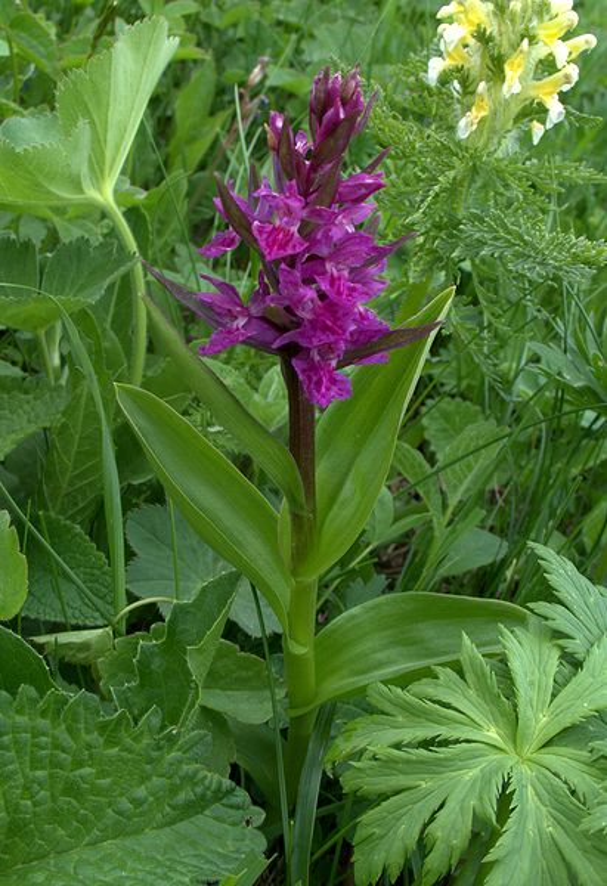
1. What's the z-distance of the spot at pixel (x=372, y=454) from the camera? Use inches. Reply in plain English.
Measured from the camera, the spot at pixel (x=372, y=454) is 14.4 in away.
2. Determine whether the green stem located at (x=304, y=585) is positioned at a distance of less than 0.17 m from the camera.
Nope
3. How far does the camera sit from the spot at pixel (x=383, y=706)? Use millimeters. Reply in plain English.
The depth of the spot at pixel (x=383, y=706) is 337 mm.
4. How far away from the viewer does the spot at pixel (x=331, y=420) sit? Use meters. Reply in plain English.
The spot at pixel (x=331, y=420) sits 0.375 m from the camera.
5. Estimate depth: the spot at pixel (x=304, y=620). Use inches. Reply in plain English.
The spot at pixel (x=304, y=620) appears at a camera distance of 14.4 in.
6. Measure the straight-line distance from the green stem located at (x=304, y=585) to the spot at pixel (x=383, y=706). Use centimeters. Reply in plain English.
In the real scene, the green stem located at (x=304, y=585) and the spot at pixel (x=383, y=706) are separated by 3.8 cm, point to point.
